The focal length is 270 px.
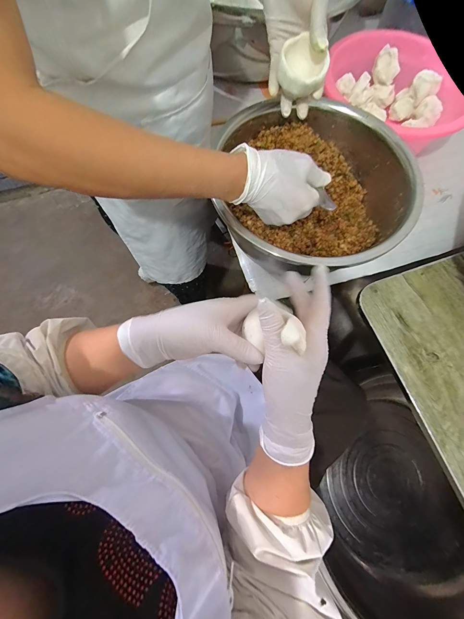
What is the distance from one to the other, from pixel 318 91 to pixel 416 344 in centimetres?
41.2

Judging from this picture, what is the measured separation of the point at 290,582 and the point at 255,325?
21.9cm

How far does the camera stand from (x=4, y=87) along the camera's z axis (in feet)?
0.618

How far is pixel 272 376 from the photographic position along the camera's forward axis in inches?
9.45

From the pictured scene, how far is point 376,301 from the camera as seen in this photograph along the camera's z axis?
475mm

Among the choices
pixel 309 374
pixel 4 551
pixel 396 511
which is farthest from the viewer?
pixel 396 511

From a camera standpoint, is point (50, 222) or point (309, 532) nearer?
point (309, 532)

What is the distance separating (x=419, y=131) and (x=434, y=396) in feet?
1.509

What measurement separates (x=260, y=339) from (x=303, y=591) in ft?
0.696

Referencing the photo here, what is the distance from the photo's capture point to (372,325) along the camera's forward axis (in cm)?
46.3

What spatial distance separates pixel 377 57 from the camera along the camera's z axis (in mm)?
534

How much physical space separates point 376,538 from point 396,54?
1349 mm

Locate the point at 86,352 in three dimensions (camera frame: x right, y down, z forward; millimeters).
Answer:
(-153, 46, 283)

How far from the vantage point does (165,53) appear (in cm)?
32.9

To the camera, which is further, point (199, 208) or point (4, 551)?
point (199, 208)

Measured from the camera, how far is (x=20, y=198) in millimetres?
1340

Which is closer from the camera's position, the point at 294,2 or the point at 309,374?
the point at 309,374

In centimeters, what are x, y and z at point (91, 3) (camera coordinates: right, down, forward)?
(-13.4, -29.2, 25.6)

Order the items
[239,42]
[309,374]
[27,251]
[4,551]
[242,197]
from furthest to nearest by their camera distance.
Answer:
[27,251]
[239,42]
[242,197]
[309,374]
[4,551]

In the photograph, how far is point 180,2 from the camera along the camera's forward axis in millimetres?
283

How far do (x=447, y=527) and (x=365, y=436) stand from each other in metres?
0.340

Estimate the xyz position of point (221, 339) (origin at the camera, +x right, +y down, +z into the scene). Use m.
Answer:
(-0.010, 0.027, 0.248)

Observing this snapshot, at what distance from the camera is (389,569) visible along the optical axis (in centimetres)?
88.9
